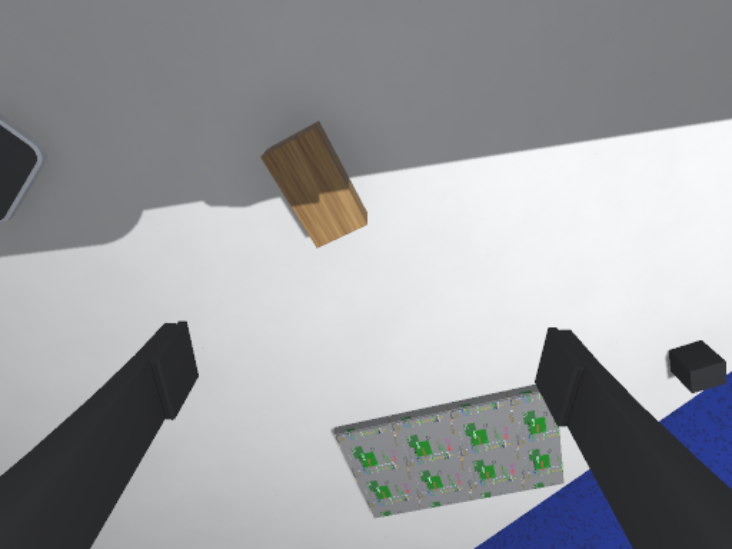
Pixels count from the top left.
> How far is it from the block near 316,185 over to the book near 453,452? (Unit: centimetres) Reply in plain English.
I get 30.2 centimeters.
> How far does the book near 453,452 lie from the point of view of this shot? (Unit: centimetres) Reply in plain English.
It's about 41.0 centimeters away.
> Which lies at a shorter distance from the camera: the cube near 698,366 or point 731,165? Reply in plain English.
Point 731,165 sits closer.
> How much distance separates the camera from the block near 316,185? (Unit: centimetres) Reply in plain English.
I'd estimate 25.9 centimeters.
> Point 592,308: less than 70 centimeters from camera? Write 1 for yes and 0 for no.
1
